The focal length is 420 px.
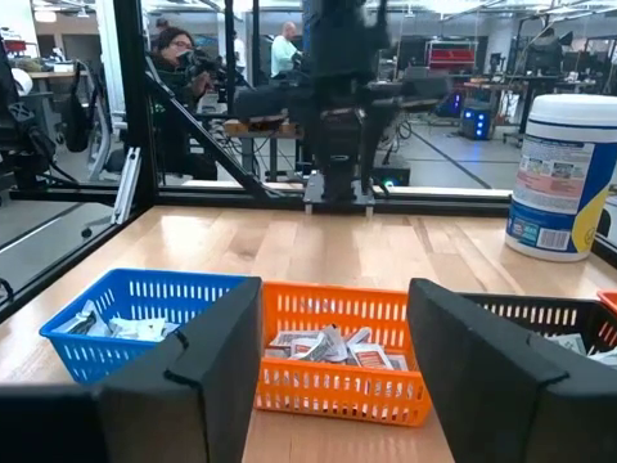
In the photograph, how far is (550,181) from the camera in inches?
21.12

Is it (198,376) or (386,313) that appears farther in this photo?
(386,313)

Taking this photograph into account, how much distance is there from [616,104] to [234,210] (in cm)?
57.8

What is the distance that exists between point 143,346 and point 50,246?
39.9 centimetres

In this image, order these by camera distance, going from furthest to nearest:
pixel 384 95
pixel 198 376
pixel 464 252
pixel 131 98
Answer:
pixel 131 98 > pixel 464 252 > pixel 384 95 > pixel 198 376

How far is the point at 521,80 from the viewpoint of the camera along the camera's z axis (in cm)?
374.1

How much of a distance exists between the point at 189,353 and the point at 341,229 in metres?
0.631

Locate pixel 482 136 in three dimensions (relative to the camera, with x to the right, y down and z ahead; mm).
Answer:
(1621, -882, 3972)

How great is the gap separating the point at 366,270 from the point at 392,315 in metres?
0.169

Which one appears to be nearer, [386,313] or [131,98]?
[386,313]

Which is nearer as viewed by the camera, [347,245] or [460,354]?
[460,354]

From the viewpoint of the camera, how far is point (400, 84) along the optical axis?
37.4cm

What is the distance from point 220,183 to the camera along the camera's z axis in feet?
2.745

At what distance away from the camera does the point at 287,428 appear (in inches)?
12.04

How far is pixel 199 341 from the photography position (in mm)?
70

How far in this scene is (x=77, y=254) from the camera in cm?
56.3

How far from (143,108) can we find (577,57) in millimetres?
4273

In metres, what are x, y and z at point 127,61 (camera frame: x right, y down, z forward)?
(-0.307, -0.289, 0.692)

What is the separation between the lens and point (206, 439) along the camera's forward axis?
0.062m

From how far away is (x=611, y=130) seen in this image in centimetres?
49.8

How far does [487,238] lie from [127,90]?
64.6cm

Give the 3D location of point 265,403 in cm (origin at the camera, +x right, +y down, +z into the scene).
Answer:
(-3.3, 13.1, 31.6)

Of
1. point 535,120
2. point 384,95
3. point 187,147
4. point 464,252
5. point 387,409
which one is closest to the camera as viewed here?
point 387,409
